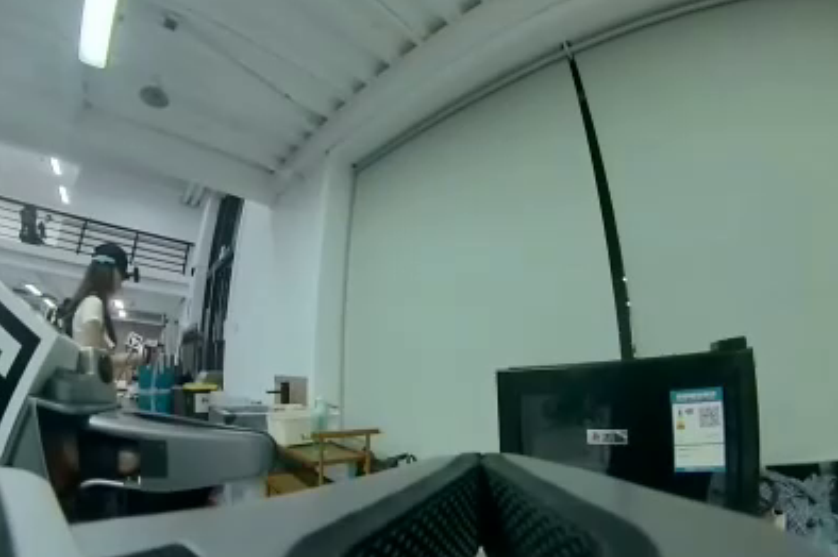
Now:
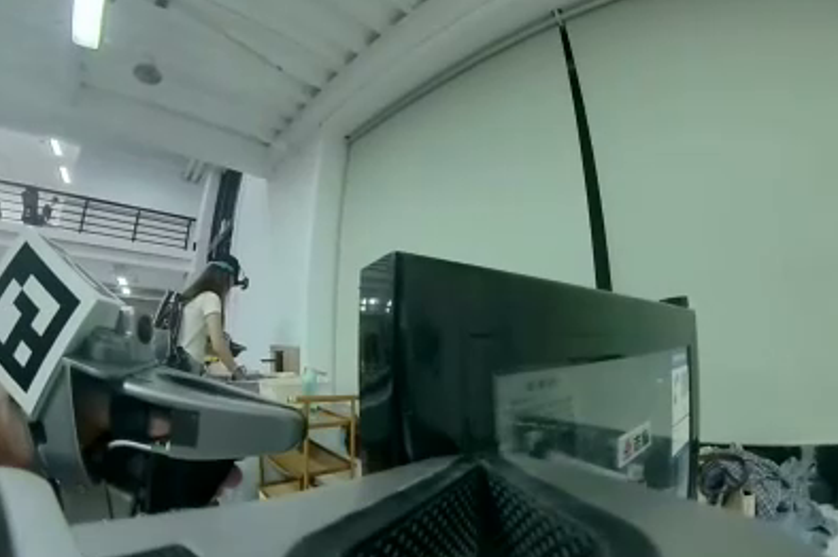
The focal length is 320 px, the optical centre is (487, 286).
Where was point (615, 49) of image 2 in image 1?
[625, 80]
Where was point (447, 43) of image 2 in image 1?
[457, 74]
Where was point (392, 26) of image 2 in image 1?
[402, 57]
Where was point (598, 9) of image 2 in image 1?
[607, 42]
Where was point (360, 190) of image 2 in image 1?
[368, 219]
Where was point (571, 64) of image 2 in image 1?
[581, 95]
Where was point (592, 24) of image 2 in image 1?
[601, 56]
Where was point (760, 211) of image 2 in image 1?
[772, 236]
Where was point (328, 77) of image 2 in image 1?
[336, 106]
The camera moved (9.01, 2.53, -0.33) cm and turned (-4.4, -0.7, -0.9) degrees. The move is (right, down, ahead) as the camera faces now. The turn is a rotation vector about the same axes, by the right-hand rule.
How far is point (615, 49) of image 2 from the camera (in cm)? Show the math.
In image 1: (625, 80)
Lens distortion: too large to triangulate
Depth by eye ≈ 117.0 cm
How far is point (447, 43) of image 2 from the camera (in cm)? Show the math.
In image 1: (457, 74)
Lens distortion: too large to triangulate
Depth by eye ≈ 149.1 cm
